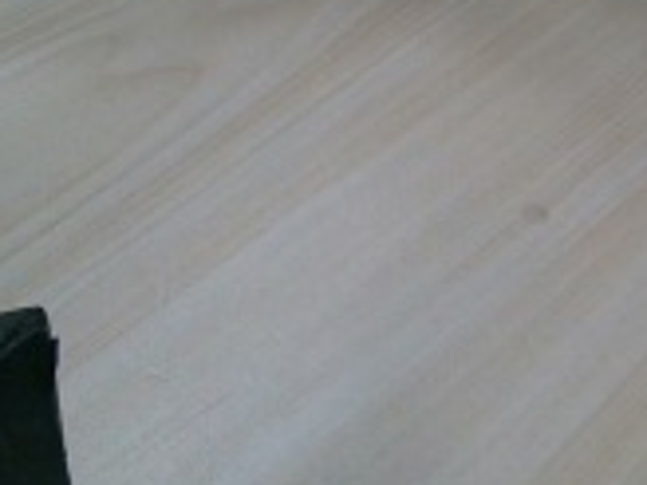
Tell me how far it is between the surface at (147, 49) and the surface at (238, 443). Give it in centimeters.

10.7

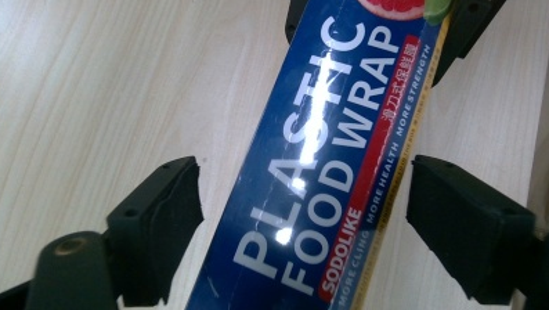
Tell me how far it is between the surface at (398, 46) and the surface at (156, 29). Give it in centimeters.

20.3

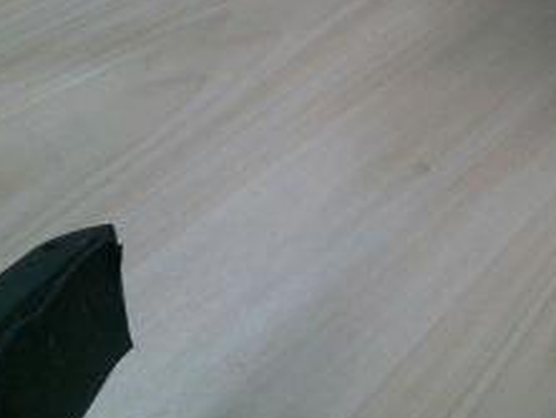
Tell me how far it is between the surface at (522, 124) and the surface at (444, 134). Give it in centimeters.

3.6

